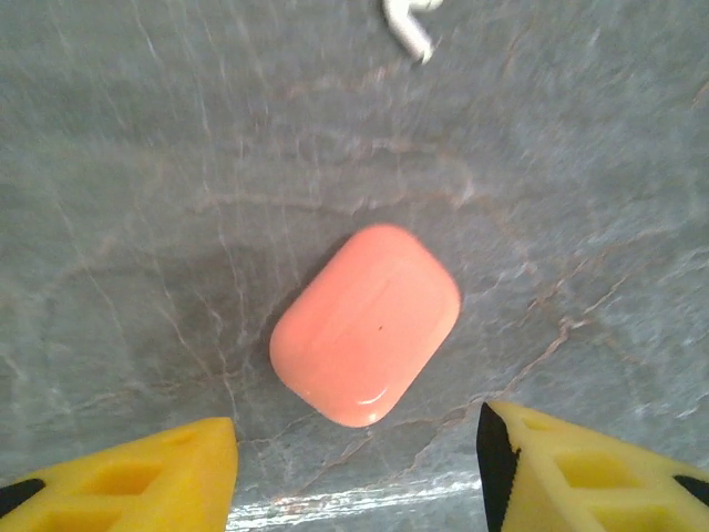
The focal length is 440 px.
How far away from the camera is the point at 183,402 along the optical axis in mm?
133

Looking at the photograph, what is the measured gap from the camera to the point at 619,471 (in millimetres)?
65

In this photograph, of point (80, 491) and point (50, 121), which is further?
point (50, 121)

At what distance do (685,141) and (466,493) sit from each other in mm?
180

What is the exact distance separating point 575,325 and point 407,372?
0.084 meters

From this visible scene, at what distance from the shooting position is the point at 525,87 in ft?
0.558

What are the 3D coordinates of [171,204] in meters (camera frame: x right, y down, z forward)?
(-0.054, -0.019, 0.133)

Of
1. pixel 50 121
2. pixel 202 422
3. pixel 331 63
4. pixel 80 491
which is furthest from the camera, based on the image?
pixel 331 63

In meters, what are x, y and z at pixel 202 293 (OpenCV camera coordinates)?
(-0.046, 0.008, 0.135)

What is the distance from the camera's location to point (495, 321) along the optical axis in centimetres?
16.4

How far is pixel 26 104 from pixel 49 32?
0.022 meters

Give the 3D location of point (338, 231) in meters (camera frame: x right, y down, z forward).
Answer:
(-0.004, -0.012, 0.147)

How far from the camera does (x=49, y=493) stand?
61mm

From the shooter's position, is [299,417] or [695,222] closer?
[299,417]

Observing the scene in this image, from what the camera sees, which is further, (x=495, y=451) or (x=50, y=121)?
(x=50, y=121)

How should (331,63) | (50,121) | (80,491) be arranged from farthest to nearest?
1. (331,63)
2. (50,121)
3. (80,491)

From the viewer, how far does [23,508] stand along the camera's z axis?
0.058m

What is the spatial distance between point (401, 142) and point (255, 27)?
0.201ft

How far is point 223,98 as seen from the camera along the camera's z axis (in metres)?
0.138

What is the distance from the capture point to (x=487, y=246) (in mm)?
164

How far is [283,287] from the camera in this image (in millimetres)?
142

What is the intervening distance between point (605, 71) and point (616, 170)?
0.042m
